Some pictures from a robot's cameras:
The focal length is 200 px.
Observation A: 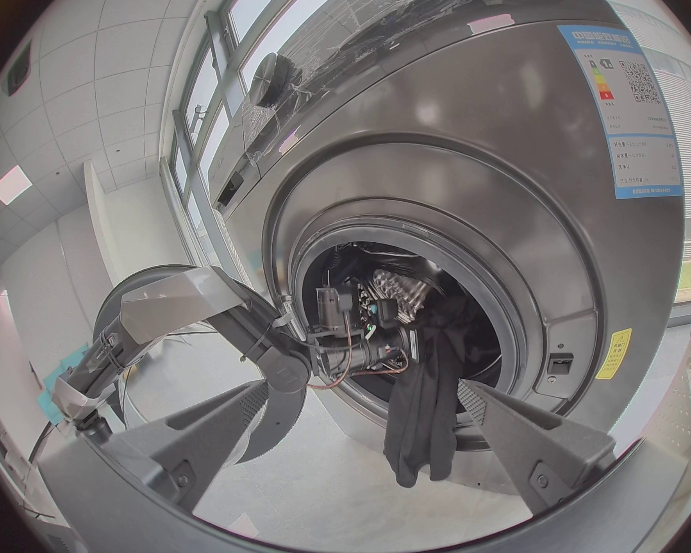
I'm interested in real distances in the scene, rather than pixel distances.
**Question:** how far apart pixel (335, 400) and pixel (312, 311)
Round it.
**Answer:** Straight line: 26 centimetres.

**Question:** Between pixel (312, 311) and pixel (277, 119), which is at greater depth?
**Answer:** Pixel (312, 311).

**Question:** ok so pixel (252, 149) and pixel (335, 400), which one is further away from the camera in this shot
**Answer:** The farther one is pixel (335, 400).

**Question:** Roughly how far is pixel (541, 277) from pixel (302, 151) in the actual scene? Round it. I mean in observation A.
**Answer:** My estimate is 23 centimetres.

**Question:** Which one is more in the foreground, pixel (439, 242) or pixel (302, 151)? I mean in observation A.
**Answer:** Pixel (439, 242) is closer to the camera.

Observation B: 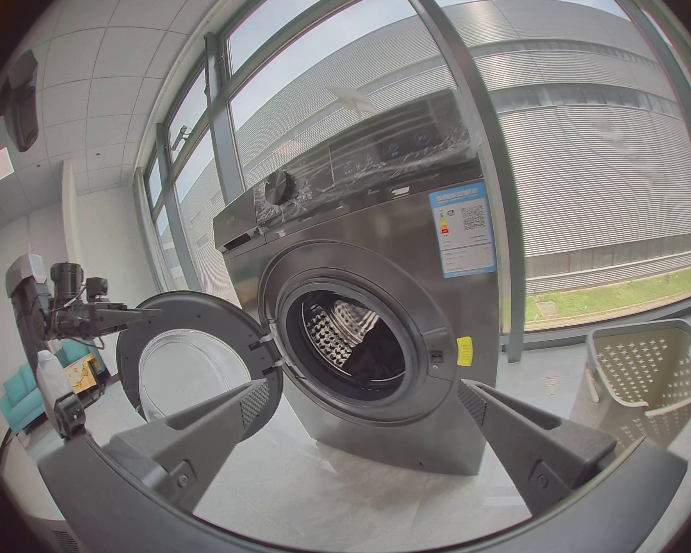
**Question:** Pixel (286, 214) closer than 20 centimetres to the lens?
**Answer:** No.

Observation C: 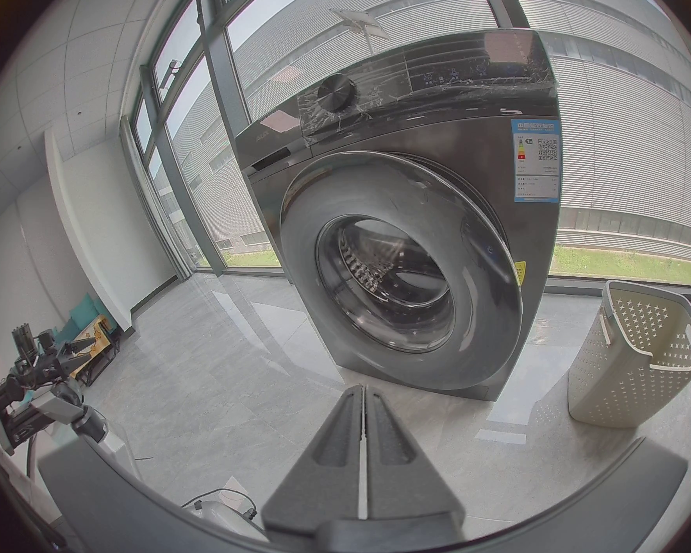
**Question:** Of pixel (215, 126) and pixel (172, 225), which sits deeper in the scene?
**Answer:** Farther: pixel (172, 225)

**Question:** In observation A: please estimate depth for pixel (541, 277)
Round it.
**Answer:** Pixel (541, 277) sits about 10 centimetres away.

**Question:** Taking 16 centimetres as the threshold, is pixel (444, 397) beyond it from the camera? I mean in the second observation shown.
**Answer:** Yes.

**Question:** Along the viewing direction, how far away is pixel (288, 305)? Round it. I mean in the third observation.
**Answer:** Its depth is about 131 centimetres.

